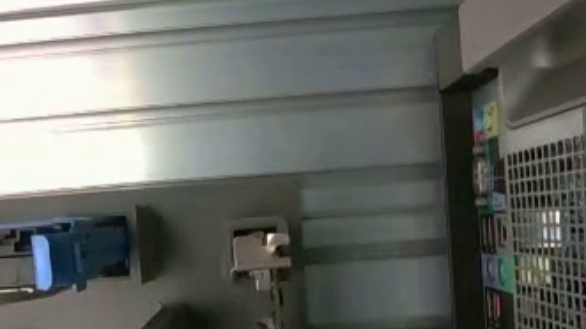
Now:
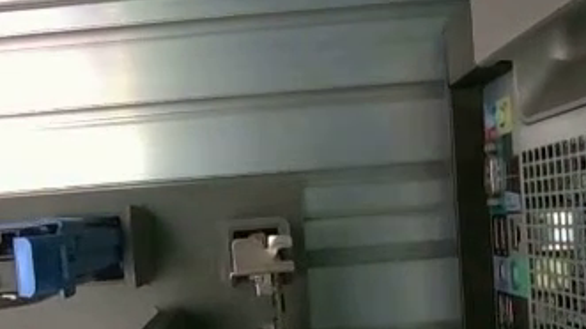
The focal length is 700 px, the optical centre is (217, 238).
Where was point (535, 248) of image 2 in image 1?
[520, 246]
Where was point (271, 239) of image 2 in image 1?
[270, 237]
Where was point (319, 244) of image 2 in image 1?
[316, 243]
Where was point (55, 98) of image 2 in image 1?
[64, 102]
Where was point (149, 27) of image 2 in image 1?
[153, 35]
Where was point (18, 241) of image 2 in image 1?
[36, 238]
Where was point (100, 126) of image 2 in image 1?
[106, 129]
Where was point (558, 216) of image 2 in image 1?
[540, 216]
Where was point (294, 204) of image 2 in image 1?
[293, 204]
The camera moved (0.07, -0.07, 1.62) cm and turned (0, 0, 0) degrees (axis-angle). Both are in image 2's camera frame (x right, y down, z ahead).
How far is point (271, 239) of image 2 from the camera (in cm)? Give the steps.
Same point in image 1: (270, 237)
Lens distortion: small
With the camera's turn undone = (270, 237) rotated by (0, 0, 0) degrees = (270, 237)
Disparity in y = 237 − 239 = -2 px, too small to triangulate
Depth ≈ 22.3 cm
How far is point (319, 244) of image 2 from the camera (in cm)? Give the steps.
Same point in image 1: (316, 243)
Lens distortion: small
With the camera's turn undone = (316, 243) rotated by (0, 0, 0) degrees = (316, 243)
Disparity in x = 316 − 319 = -3 px, too small to triangulate
Depth ≈ 34.6 cm
